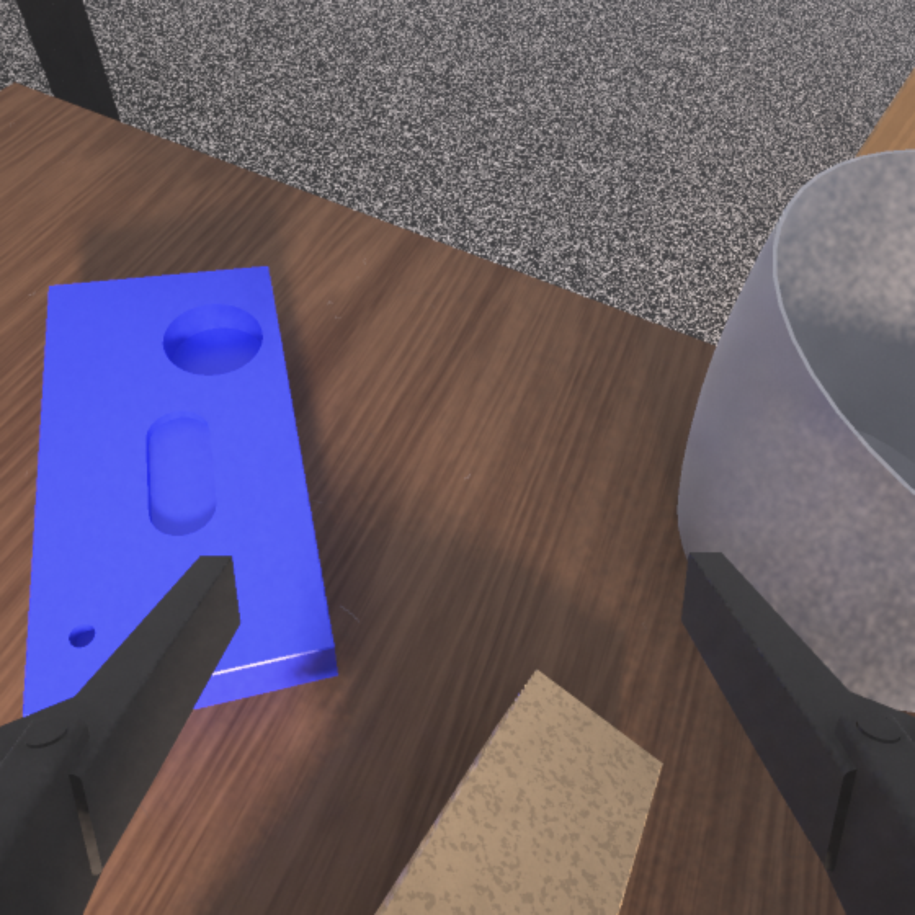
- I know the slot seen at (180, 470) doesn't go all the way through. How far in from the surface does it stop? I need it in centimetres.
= 0.4
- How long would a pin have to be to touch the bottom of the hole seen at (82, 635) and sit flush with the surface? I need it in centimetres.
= 0.6
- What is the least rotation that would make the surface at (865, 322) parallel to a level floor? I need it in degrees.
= 78
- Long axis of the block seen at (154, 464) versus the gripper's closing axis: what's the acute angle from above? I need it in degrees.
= 75
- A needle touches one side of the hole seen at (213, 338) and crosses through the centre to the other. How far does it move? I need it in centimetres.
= 3.6
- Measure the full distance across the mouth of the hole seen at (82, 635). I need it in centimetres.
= 0.7
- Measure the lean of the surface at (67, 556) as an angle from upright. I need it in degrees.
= 90
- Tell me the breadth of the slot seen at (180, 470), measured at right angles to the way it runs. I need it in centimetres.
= 2.0
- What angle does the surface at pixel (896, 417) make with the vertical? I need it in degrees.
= 17
